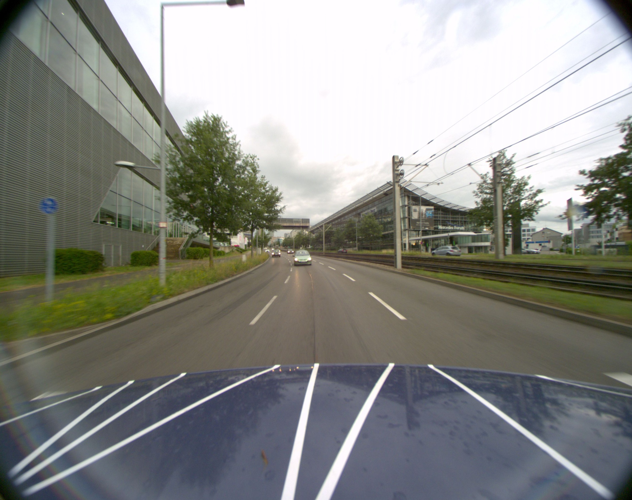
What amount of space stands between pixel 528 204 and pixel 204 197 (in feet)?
113

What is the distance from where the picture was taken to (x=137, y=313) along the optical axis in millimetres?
6003

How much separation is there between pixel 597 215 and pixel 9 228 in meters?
42.2

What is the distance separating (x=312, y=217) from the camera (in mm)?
50607

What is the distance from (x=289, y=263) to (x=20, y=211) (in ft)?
65.2

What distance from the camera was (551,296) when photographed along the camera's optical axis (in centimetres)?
619

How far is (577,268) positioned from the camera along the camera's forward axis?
11016mm

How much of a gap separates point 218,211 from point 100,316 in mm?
9198

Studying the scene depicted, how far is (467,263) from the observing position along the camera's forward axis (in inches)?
654

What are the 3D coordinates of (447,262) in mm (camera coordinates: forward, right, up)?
(16898, 9875, -771)

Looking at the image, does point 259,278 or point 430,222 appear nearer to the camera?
point 259,278

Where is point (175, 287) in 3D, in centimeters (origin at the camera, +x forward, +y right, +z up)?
(865, -553, -136)

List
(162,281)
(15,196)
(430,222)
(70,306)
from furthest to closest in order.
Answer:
1. (430,222)
2. (15,196)
3. (162,281)
4. (70,306)

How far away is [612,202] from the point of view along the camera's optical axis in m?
18.6

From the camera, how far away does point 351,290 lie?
8.83 metres

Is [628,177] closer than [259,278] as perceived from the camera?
No

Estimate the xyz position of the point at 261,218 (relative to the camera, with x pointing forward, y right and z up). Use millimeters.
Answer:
(28672, -7236, 4359)

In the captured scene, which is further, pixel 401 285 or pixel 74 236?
pixel 74 236

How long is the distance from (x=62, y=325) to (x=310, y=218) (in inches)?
1898

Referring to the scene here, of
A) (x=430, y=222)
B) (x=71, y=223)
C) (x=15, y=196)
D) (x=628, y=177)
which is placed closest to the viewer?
(x=15, y=196)

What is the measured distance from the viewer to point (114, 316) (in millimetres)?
5559

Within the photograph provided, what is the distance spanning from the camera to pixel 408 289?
28.5ft

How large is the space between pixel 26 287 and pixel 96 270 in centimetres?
379
